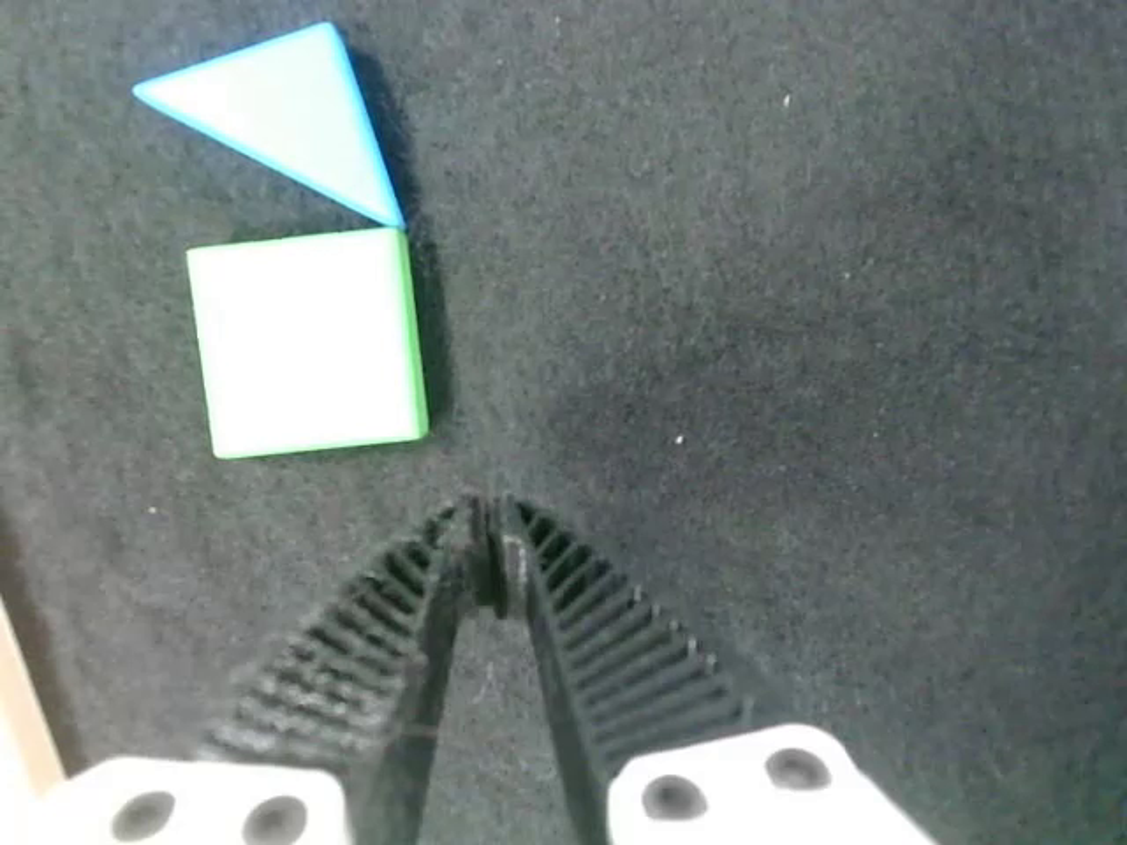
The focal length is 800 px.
What's the straight distance from the light-blue triangle at x=279, y=101 over to the square at x=307, y=333?
(A) 2.0 centimeters
(B) 3.7 centimeters
Answer: (B)
gripper aperture needed for the square at x=307, y=333?
(A) 7.0 centimeters
(B) 0.9 centimeters
(C) 3.6 centimeters
(D) 1.8 centimeters
Answer: (C)
From where this photo was taken, how far away is the square at x=307, y=333?
(A) 13.2 centimeters
(B) 27.7 centimeters
Answer: (A)
